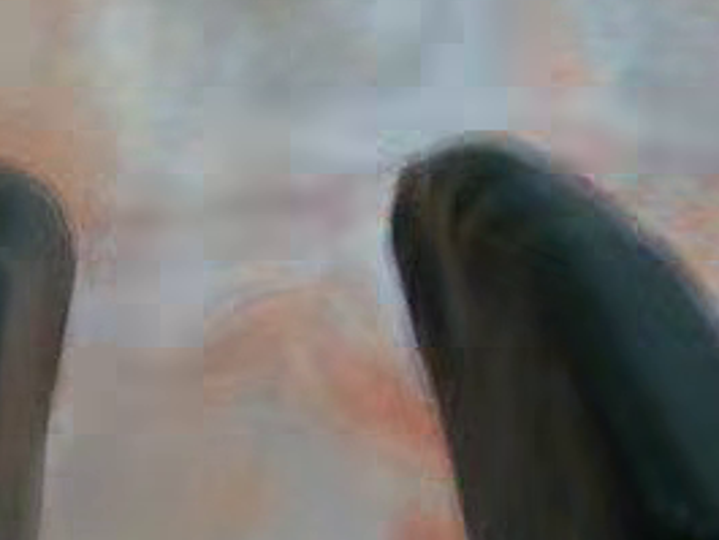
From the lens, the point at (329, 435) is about 27 cm away.
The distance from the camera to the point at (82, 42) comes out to 38 cm.
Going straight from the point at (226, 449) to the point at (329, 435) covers 3 cm.
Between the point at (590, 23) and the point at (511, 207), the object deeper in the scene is the point at (590, 23).
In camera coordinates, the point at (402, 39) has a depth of 43 cm.
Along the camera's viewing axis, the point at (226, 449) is 26 cm out.
